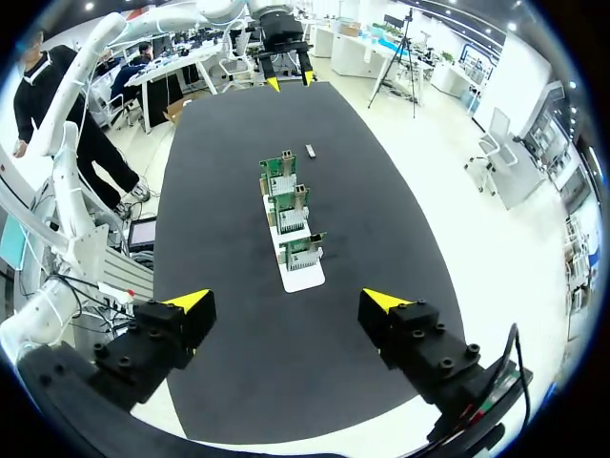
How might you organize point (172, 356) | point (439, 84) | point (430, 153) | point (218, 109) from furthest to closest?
point (439, 84) > point (430, 153) > point (218, 109) > point (172, 356)

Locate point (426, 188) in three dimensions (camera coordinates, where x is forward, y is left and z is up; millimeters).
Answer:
(1466, -1161, 295)

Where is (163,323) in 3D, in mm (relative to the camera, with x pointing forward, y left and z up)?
(63, 54, -42)

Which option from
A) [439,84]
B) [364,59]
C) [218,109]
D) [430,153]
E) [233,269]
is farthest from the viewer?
[439,84]

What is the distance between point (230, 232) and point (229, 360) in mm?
268

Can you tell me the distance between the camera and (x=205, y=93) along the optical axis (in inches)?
86.81

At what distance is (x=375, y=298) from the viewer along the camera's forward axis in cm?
10.2

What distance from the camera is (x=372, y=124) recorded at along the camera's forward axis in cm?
185.9

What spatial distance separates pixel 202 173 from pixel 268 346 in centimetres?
45.7

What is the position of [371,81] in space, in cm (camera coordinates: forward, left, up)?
(250.0, -126.0, 227.9)

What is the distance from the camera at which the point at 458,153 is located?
69.23 inches

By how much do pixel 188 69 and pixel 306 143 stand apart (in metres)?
2.93

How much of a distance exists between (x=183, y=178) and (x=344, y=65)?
322.7 centimetres

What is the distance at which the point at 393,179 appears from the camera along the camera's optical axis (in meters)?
0.50

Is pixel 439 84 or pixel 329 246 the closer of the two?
pixel 329 246

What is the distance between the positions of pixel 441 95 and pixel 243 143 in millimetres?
4523

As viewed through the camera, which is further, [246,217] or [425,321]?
[246,217]

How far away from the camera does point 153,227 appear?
0.86m

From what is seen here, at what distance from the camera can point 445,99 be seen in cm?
260.4

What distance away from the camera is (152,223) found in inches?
34.41

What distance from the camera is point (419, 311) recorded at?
0.07 meters

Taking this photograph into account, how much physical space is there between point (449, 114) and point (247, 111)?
3.55 m
